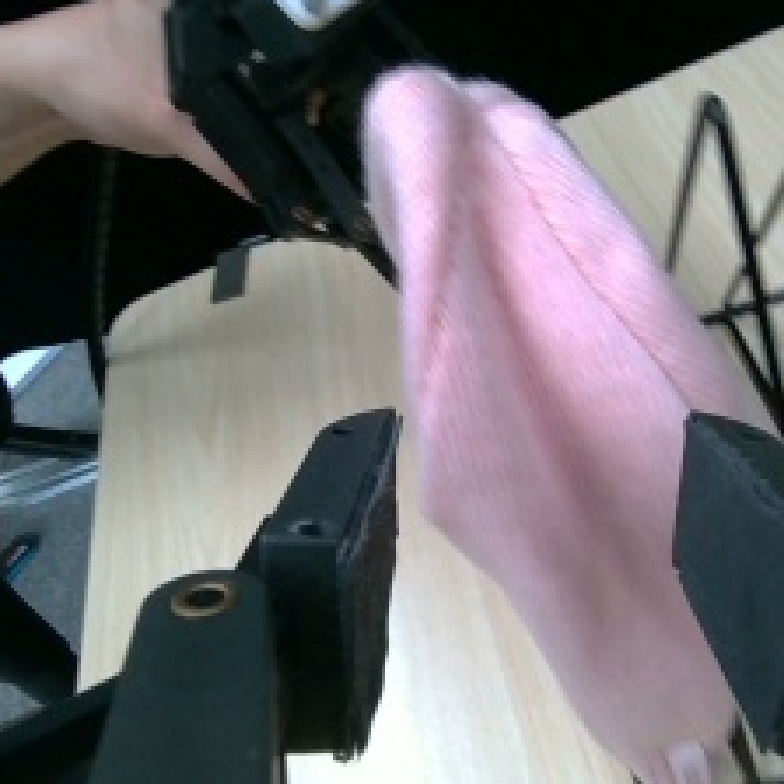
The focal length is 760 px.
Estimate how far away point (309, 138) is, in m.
0.26
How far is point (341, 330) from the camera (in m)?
0.41
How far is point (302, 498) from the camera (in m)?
0.08
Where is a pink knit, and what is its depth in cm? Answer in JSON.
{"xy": [561, 355], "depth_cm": 14.3}
